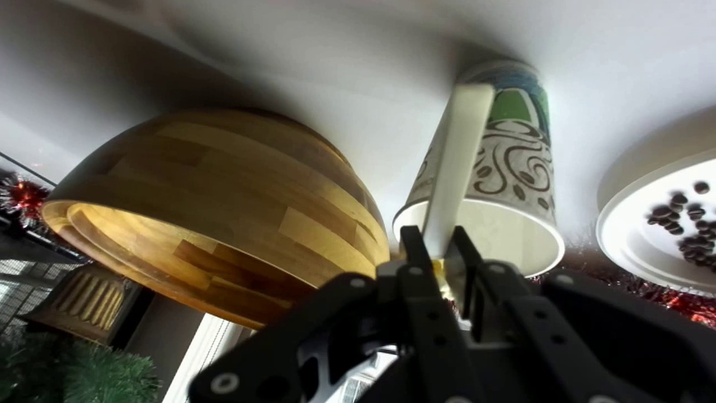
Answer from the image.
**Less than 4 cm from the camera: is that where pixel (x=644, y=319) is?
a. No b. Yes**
a

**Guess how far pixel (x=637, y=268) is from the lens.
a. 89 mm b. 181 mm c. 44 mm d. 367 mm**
d

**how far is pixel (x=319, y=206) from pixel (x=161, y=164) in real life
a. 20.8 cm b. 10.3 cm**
b

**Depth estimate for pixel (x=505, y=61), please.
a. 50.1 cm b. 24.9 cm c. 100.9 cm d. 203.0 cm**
b

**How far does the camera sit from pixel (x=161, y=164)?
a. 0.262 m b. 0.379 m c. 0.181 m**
a

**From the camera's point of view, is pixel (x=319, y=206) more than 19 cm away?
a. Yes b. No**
a

